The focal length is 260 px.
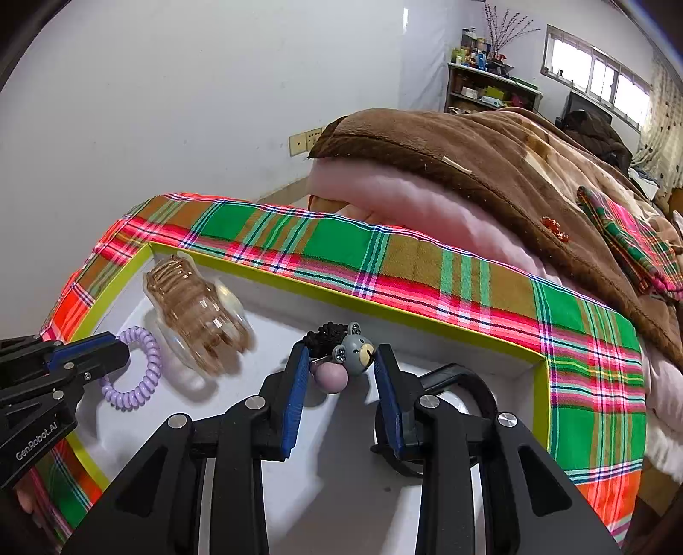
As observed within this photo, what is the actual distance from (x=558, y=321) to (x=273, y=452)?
208 mm

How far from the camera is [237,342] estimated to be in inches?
4.20

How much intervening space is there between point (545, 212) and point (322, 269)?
1.179ft

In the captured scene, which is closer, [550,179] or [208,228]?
[208,228]

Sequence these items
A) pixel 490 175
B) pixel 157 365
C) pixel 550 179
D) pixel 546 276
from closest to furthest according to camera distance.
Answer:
1. pixel 157 365
2. pixel 546 276
3. pixel 490 175
4. pixel 550 179

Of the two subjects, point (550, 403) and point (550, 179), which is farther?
point (550, 179)

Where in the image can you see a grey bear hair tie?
(357, 350)

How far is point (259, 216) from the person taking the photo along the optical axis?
0.221 meters

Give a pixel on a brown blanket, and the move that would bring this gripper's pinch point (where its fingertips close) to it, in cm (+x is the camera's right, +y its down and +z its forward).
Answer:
[491,171], offset (20.6, -19.3, 16.0)

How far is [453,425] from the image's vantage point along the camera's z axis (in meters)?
0.062

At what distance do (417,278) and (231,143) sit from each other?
2.863ft

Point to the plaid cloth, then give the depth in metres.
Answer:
[491,290], 0.169 metres

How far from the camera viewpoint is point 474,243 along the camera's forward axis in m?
0.264

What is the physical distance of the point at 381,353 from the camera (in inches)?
4.08

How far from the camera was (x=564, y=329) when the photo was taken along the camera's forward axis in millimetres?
144

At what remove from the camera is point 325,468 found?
0.336 ft

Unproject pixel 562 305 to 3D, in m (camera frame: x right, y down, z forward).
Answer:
(0.184, 0.015, 0.158)

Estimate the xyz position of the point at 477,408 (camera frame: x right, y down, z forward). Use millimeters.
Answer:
(75, 66, 117)

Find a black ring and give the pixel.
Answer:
[474, 384]

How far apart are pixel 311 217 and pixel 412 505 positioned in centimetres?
21.5

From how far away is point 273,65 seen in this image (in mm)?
660

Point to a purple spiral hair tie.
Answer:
[132, 384]
